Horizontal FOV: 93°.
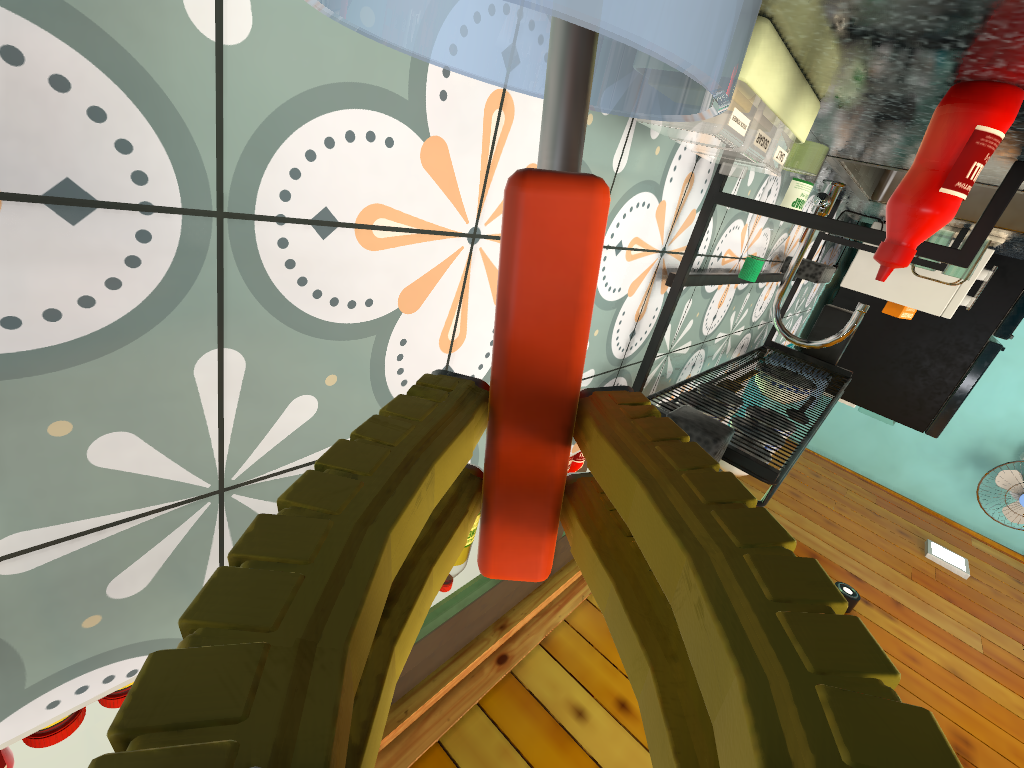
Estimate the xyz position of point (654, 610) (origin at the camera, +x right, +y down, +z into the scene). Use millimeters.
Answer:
(32, 50, 108)

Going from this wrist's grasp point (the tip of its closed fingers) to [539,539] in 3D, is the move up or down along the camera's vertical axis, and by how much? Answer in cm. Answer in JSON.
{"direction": "down", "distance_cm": 2.6}

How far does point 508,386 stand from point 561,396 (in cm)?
1.4

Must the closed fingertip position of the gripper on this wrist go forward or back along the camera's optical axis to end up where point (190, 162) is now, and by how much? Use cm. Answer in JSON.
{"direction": "forward", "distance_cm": 16.2}

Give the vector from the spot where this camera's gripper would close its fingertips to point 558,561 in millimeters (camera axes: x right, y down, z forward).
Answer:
(160, 608, 1567)

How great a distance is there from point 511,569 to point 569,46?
0.14 metres

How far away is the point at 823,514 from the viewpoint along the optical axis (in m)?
2.75

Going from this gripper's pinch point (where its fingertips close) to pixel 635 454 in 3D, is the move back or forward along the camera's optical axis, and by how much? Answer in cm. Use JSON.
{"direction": "back", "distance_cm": 3.5}

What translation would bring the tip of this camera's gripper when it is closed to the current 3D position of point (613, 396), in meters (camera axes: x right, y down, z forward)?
(0.024, -0.017, -0.013)

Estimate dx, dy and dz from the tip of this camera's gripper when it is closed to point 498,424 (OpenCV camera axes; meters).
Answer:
(-0.008, -0.010, -0.017)

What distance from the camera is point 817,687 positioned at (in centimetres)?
6.3

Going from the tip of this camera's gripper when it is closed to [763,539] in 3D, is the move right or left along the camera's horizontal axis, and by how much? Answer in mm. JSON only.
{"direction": "right", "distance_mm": 41}

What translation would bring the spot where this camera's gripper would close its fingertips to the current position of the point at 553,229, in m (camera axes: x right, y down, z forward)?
(0.005, -0.054, -0.039)

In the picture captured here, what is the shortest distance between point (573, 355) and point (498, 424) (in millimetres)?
27

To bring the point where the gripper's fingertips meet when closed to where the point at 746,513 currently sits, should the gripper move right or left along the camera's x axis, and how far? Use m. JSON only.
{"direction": "right", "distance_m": 0.041}

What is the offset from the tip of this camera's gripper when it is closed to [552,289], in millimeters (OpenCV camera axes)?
(5, -42, -33)

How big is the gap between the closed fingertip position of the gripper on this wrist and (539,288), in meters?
0.05

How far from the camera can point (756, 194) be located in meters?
1.14

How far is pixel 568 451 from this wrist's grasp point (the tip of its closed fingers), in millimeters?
17

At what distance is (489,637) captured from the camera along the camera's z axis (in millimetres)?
1450
